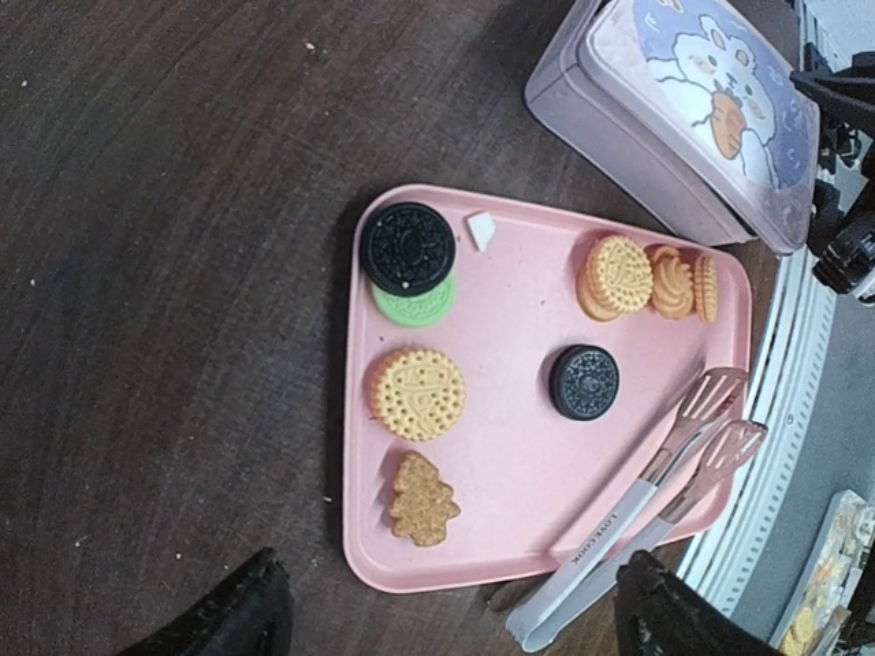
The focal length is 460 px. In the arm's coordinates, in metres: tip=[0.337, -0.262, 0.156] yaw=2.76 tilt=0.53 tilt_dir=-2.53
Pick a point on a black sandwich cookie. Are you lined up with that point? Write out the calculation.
Black sandwich cookie: pixel (408, 242)
Where the gripper would land: (368, 445)
Gap right in the image ≈ 0.016 m
Gap up in the image ≈ 0.101 m
Image right, in the arm's axes = (cos(yaw), sin(yaw)) = (cos(2.76), sin(2.76)) = (-0.928, 0.372)
Image up, in the arm's axes = (-sin(yaw), cos(yaw)) = (-0.372, -0.928)
Move = gap right * image right + gap up * image up = 0.016 * (-0.928, 0.372) + 0.101 * (-0.372, -0.928) = (-0.052, -0.088) m
Target = tip + move = (0.337, -0.262) + (-0.052, -0.088) = (0.285, -0.350) m
Distance to move = sqrt((-0.052)^2 + (-0.088)^2) = 0.102 m
Lined up (within 0.02 m)? 0.102 >= 0.02, so no
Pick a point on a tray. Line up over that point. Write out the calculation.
Tray: pixel (536, 474)
Where the gripper would land: (368, 445)
Gap right in the image ≈ 0.101 m
Gap up in the image ≈ -0.025 m
Image right, in the arm's axes = (cos(yaw), sin(yaw)) = (cos(2.76), sin(2.76)) = (-0.928, 0.372)
Image up, in the arm's axes = (-sin(yaw), cos(yaw)) = (-0.372, -0.928)
Move = gap right * image right + gap up * image up = 0.101 * (-0.928, 0.372) + (-0.025) * (-0.372, -0.928) = (-0.084, 0.061) m
Target = tip + move = (0.337, -0.262) + (-0.084, 0.061) = (0.253, -0.201) m
Distance to move = sqrt((-0.084)^2 + 0.061^2) = 0.104 m
Lined up already (within 0.02 m)? 0.104 >= 0.02, so no
